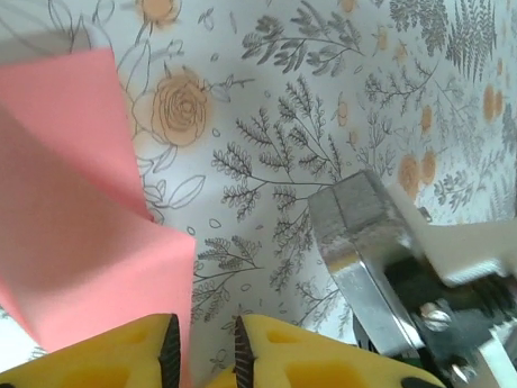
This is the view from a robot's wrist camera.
the pink paper @ 87,268 from gripper fingertips: 51 mm
